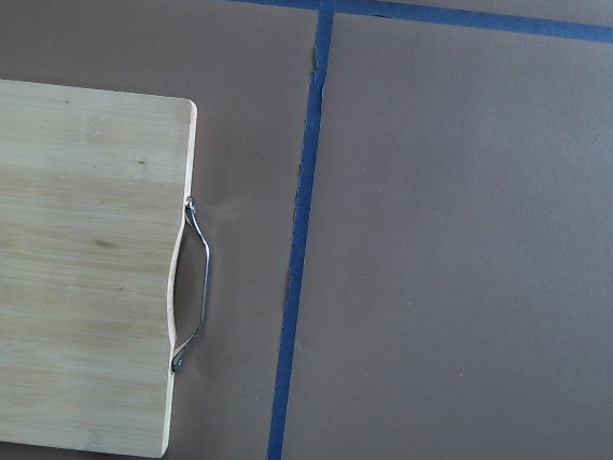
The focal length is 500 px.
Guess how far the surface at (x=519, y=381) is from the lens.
~350 mm
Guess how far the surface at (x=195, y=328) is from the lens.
~343 mm
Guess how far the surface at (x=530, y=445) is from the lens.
~353 mm
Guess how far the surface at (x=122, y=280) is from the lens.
~325 mm
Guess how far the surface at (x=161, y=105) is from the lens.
~319 mm
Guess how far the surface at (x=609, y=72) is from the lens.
~336 mm
